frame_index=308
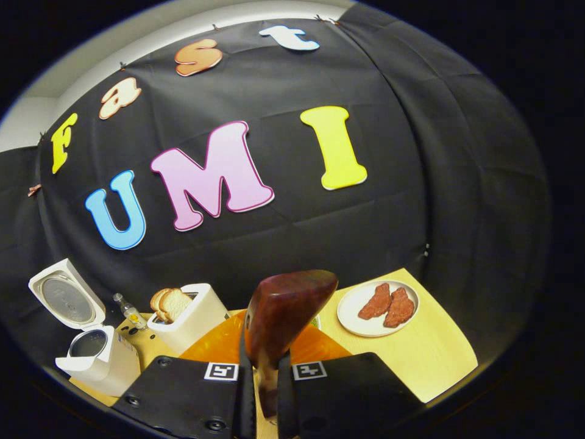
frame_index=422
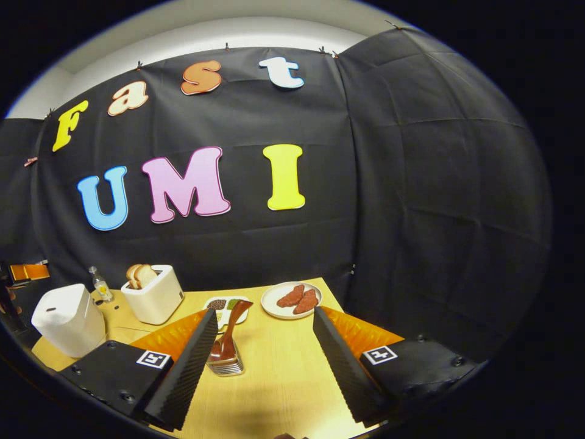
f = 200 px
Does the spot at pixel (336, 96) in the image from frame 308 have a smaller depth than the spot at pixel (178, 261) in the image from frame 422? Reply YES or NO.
YES
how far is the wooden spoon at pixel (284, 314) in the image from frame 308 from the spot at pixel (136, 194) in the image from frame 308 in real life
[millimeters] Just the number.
738
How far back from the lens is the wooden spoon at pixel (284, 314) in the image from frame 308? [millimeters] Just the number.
62
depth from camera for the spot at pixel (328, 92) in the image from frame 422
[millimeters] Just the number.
800
